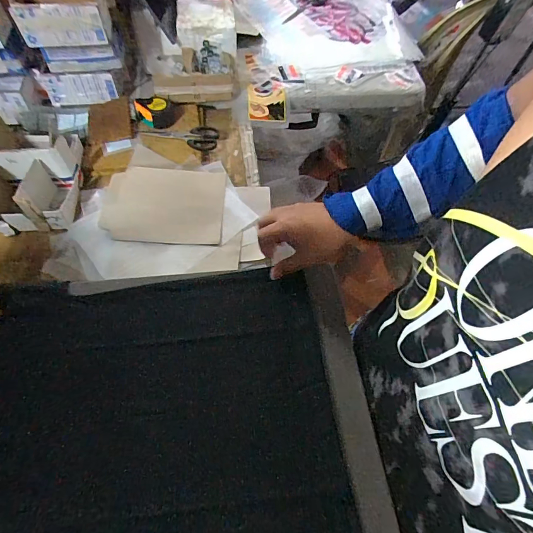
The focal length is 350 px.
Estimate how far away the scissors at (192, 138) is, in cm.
78.3
